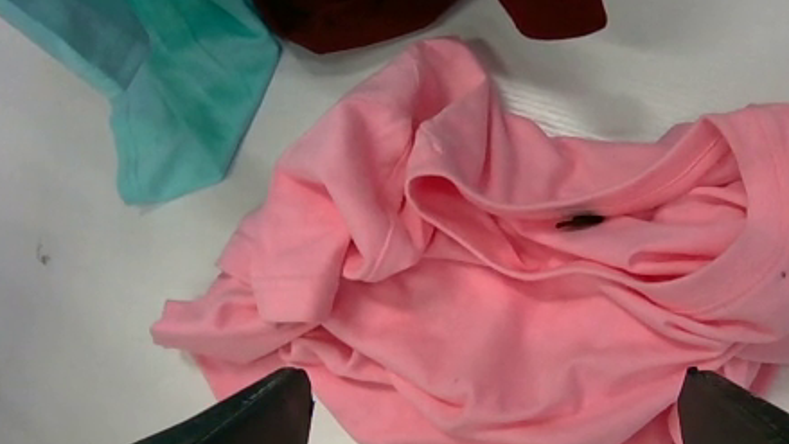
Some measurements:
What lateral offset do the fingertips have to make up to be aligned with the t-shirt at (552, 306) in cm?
right: 2.9
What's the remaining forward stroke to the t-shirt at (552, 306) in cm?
14.1
